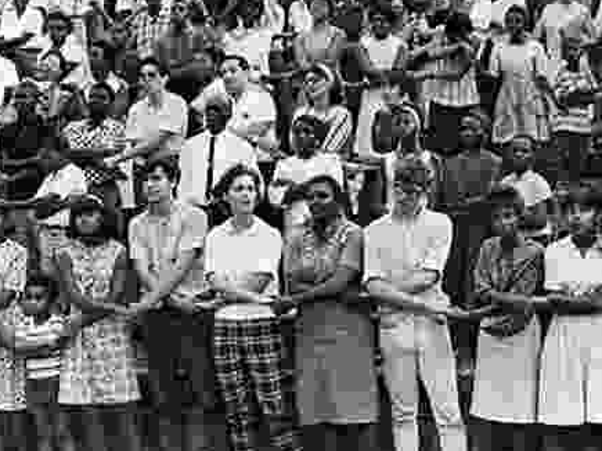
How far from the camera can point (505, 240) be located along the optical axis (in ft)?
31.0

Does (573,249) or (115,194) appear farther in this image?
(115,194)

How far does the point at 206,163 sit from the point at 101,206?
5.10 ft

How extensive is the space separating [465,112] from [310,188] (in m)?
3.90

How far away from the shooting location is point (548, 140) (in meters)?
13.0

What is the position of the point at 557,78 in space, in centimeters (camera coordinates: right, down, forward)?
(235, -135, 1351)

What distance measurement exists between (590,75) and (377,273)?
4.54m

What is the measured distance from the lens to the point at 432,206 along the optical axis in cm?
1086

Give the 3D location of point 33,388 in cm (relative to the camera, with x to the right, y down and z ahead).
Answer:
(-191, 117, 1058)

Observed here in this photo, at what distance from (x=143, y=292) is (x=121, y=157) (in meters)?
2.35

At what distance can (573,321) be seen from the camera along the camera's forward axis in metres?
9.30

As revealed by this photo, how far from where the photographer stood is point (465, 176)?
10862mm

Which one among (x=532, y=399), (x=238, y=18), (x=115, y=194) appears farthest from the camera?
(x=238, y=18)

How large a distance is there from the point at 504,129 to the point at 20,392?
5.18 meters

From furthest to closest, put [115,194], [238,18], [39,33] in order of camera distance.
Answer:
[39,33] → [238,18] → [115,194]

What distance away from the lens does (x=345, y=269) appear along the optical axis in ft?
31.6

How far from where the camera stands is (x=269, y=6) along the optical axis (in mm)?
17375

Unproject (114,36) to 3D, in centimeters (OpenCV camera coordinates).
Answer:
(-213, -215, 1676)

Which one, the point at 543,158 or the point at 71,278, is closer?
the point at 71,278

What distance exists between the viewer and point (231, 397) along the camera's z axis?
389 inches

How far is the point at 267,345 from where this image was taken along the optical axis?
386 inches

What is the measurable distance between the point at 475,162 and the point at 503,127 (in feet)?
8.65
